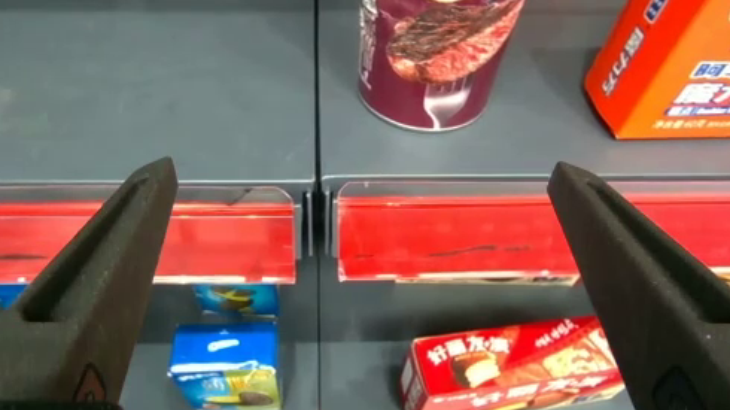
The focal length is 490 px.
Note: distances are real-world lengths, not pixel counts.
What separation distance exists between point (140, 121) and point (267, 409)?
40.1cm

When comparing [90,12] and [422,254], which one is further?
[90,12]

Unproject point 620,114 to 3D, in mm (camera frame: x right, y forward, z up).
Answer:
(117, 230, 42)

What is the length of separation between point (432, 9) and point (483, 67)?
3.9cm

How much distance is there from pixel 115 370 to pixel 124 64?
219 millimetres

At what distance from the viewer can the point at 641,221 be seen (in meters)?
0.10

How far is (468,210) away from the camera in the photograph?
0.22 m

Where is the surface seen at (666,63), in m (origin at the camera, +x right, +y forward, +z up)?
(0.122, 0.204, 0.058)

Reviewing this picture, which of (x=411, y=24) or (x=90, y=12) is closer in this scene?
(x=411, y=24)

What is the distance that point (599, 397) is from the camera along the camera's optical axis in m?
0.55

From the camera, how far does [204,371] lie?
44.3 centimetres

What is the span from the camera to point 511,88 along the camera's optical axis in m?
0.26

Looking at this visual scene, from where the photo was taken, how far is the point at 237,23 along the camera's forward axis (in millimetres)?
281

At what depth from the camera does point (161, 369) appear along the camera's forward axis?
55.5cm

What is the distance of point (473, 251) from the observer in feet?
0.73

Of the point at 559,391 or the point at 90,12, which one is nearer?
the point at 90,12
